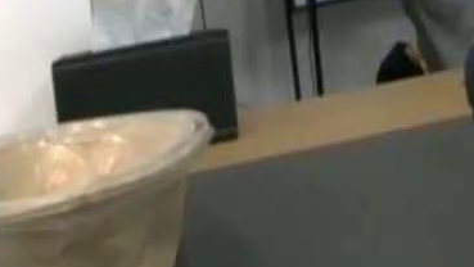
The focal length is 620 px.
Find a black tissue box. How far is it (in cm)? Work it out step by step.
Location: (144, 77)
Opposite edges: (55, 101), (233, 83)
Size in the image = √((233 - 55)² + (101 - 83)²) = 179 px
True size ≈ 19.2 cm
Depth = focal length · true size / size in the image = 620 · 19.2 / 179 = 66.5 cm
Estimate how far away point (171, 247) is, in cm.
31.4
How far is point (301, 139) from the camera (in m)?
0.610
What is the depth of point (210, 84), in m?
0.677
